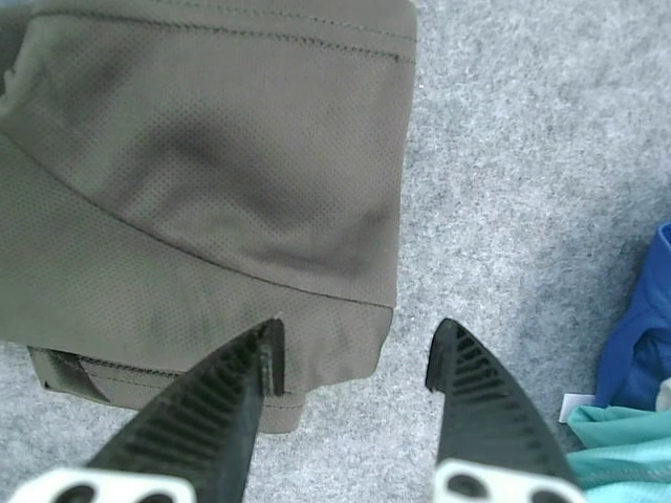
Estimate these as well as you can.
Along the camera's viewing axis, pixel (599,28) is 7 in out.
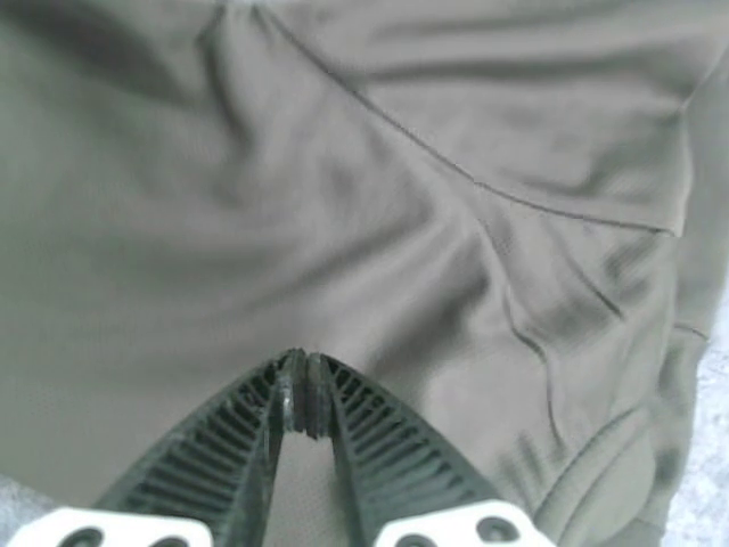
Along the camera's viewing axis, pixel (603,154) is 7 in out.
